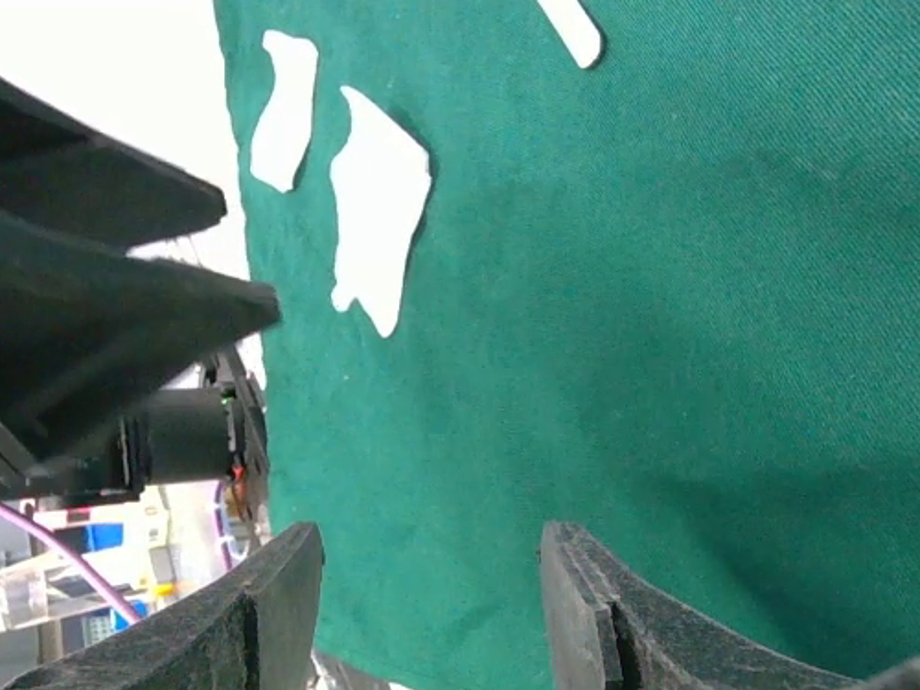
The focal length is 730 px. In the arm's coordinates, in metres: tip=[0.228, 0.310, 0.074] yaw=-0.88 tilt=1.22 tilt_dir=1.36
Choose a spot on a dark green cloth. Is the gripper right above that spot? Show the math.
Dark green cloth: pixel (724, 322)
Spot straight below the gripper: (631, 512)
Error right in the picture ≈ 0.028 m
Error up in the picture ≈ 0.043 m
Picture right, in the arm's axes = (cos(yaw), sin(yaw)) = (cos(-0.88), sin(-0.88)) = (0.637, -0.771)
Picture up, in the arm's axes = (-sin(yaw), cos(yaw)) = (0.771, 0.637)
Move = error right × picture right + error up × picture up = 0.028 × (0.637, -0.771) + 0.043 × (0.771, 0.637) = (0.051, 0.006) m
Target = tip + move = (0.228, 0.310) + (0.051, 0.006) = (0.279, 0.316) m
Distance to move = √(0.051² + 0.006²) = 0.051 m
Lined up (within 0.02 m)? 0.051 ≥ 0.02, so no
